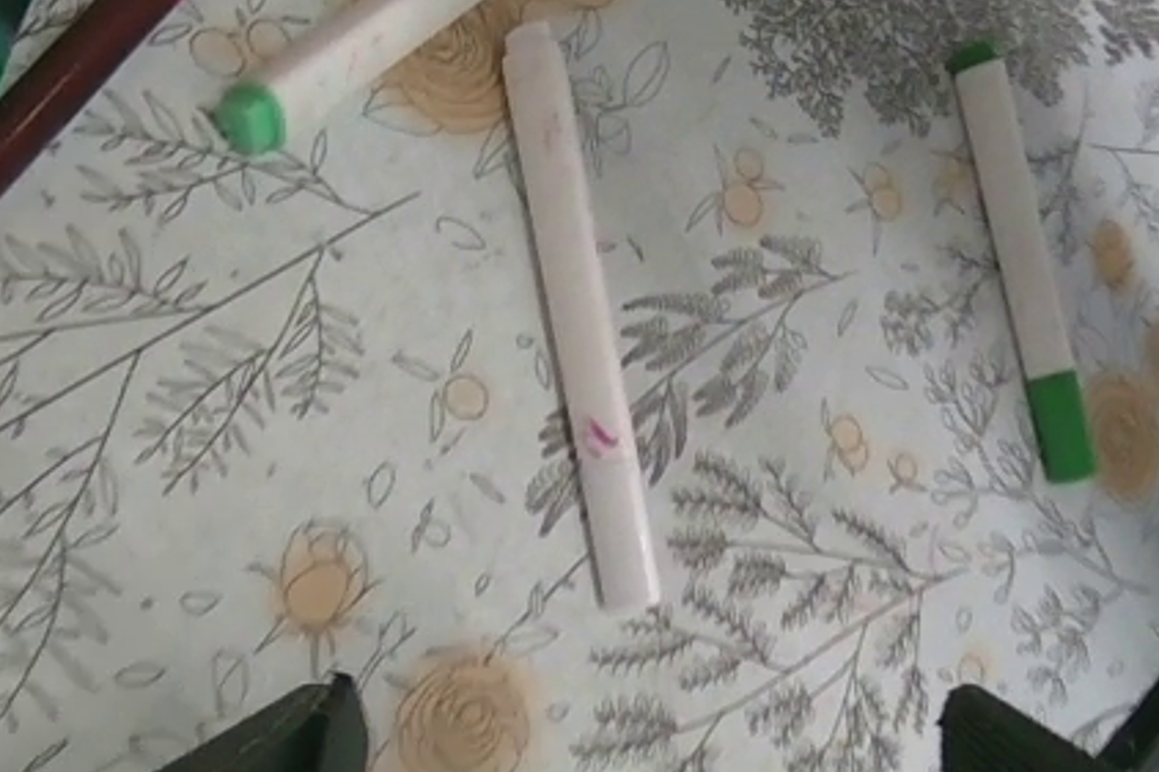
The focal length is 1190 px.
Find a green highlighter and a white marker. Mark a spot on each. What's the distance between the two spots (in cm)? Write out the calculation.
Green highlighter: pixel (976, 67), depth ≈ 31.8 cm
White marker: pixel (539, 83), depth ≈ 24.2 cm
Offset in the image plane ≈ 11.6 cm
Depth offset = 31.8 - 24.2 = 7.6 cm
Total distance = √(offset in the image plane² + depth offset²) = √(11.6² + 7.6²) = 13.9 cm
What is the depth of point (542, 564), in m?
0.239
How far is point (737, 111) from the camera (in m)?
0.282
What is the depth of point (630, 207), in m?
0.262
